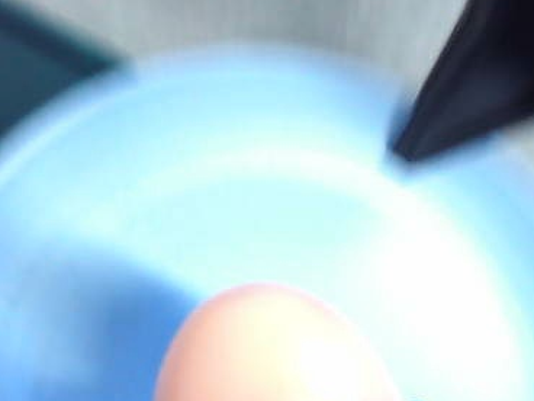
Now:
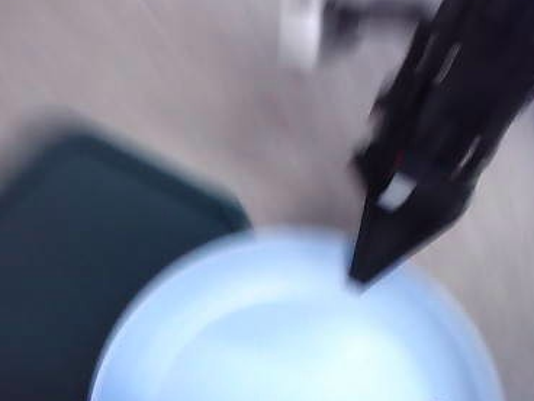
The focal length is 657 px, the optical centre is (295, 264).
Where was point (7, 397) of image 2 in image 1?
out of view
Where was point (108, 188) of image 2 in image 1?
out of view
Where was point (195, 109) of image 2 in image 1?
out of view
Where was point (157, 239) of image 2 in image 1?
out of view
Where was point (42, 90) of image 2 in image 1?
out of view
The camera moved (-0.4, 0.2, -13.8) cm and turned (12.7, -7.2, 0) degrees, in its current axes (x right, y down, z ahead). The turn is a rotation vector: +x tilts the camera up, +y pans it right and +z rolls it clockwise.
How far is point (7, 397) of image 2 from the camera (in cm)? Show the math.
Same point in image 1: out of view, so can't triangulate
Estimated depth ≈ 36.7 cm
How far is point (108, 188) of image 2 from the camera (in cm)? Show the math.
Same point in image 1: out of view, so can't triangulate
Estimated depth ≈ 46.3 cm
